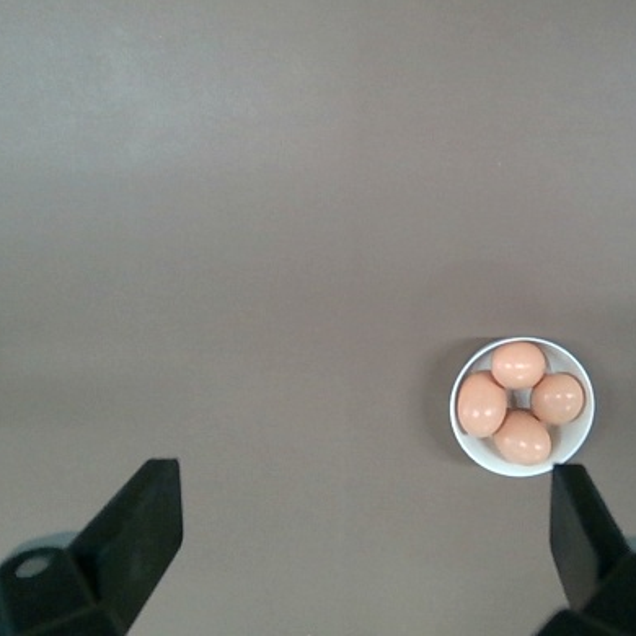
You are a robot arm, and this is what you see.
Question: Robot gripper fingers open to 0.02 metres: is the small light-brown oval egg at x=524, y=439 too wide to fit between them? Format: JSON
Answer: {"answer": true}

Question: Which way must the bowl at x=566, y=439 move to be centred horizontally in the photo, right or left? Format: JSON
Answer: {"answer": "left"}

